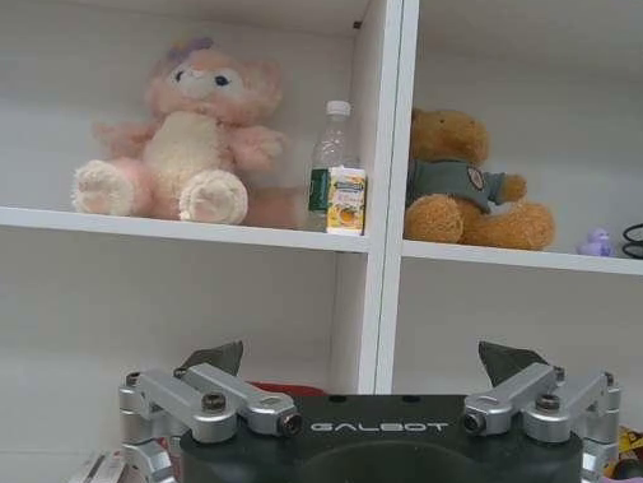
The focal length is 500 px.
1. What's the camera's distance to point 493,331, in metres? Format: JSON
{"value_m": 0.812}
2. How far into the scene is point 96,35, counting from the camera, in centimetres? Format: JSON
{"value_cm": 74.7}
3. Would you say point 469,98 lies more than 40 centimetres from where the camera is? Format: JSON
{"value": true}
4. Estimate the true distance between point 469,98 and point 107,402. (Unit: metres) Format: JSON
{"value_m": 0.736}
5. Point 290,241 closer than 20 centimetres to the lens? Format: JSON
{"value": false}
